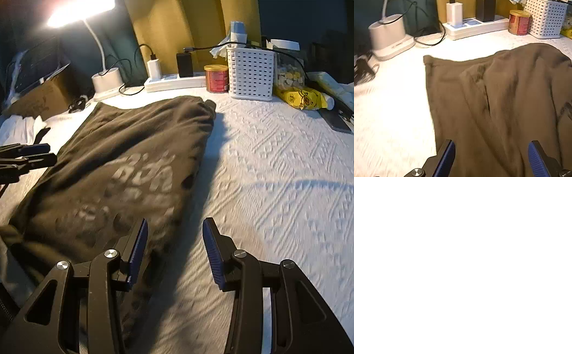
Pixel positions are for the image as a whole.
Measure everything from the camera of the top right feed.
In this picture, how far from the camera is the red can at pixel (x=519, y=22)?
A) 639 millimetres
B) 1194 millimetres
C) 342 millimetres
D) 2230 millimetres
C
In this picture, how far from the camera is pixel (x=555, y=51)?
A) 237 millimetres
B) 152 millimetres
A
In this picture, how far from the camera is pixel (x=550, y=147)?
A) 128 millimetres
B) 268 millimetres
A
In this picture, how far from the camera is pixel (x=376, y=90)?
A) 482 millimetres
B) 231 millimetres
B
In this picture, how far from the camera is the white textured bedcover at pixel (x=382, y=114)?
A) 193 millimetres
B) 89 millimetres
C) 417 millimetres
A
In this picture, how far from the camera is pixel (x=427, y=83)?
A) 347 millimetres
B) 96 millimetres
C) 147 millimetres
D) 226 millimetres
D
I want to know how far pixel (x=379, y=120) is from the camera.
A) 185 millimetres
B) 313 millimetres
A
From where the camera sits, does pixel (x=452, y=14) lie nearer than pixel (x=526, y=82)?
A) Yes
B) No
B
